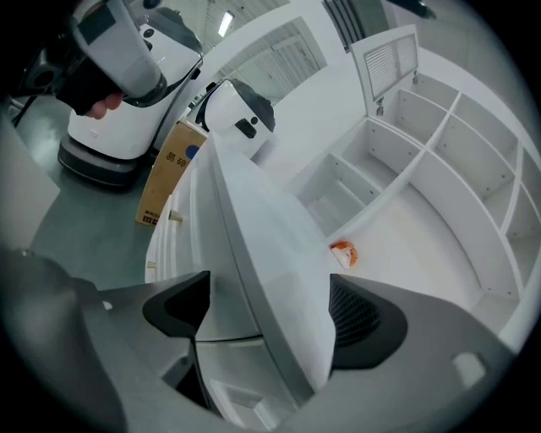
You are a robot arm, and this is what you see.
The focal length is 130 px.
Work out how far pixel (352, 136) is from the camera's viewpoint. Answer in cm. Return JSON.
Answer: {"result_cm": 43.4}
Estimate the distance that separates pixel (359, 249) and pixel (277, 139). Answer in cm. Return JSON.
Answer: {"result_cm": 101.8}
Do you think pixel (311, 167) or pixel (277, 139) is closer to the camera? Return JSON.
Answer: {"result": "pixel (311, 167)"}
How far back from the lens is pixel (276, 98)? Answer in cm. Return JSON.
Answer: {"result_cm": 309.9}
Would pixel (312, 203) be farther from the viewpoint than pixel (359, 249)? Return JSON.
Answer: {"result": true}
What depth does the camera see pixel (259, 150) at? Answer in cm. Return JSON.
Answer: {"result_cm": 110.9}
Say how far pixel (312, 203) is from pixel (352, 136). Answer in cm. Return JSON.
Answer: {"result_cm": 38.1}
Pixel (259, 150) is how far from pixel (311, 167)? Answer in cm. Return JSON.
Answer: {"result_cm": 77.7}
